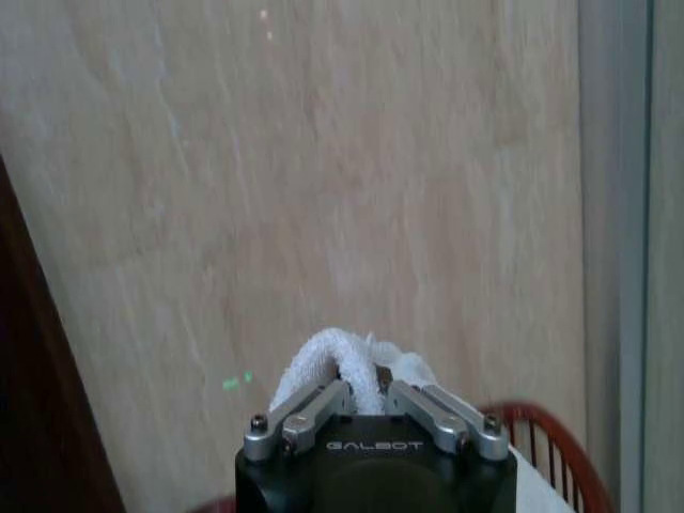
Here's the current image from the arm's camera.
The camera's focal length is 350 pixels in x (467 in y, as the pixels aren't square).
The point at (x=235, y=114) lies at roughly 29.2 centimeters from the camera.
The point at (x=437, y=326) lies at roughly 34.5 centimeters from the camera.
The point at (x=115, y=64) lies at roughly 27.6 centimeters from the camera.
